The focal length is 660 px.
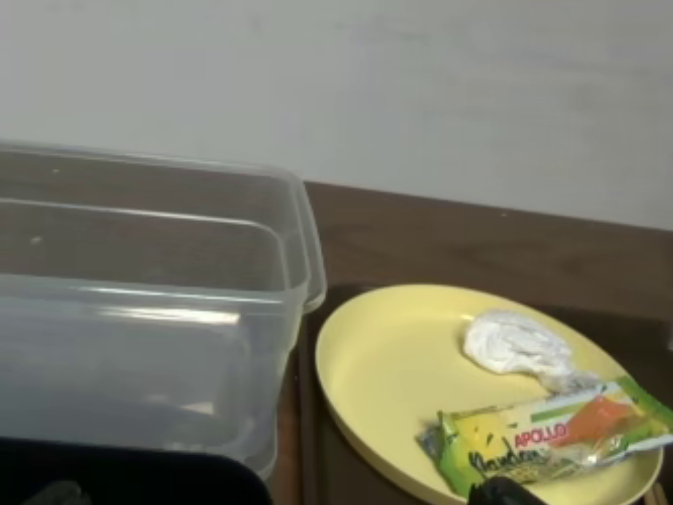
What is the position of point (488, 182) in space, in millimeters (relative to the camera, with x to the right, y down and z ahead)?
(138, -64, 624)

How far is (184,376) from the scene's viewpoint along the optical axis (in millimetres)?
267

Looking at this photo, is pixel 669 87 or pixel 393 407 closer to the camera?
pixel 393 407

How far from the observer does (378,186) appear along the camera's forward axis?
621 mm

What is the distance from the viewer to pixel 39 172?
33.9 centimetres

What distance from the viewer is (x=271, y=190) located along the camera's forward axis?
0.349 metres

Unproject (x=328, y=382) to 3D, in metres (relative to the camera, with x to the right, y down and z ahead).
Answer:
(-0.005, 0.070, 0.350)

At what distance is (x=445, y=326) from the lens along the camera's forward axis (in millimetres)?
424

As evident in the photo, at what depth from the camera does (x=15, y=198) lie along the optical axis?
344mm

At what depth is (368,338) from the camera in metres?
0.396

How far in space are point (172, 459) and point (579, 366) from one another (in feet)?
0.825

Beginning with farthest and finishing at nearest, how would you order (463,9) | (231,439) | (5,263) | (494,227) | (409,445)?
(494,227) → (463,9) → (5,263) → (409,445) → (231,439)

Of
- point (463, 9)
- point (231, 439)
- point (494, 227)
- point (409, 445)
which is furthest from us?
point (494, 227)

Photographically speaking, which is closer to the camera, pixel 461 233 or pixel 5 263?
pixel 5 263

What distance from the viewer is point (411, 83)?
576mm

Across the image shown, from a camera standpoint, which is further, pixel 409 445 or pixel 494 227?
pixel 494 227

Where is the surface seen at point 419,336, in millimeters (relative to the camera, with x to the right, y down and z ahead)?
(50, 52, 412)

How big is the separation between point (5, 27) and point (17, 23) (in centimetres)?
1.2

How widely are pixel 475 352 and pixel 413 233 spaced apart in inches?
7.04

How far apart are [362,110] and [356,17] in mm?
77

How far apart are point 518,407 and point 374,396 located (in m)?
0.075

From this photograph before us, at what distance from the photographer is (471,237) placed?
0.572 m

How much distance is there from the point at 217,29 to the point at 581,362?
1.236 ft
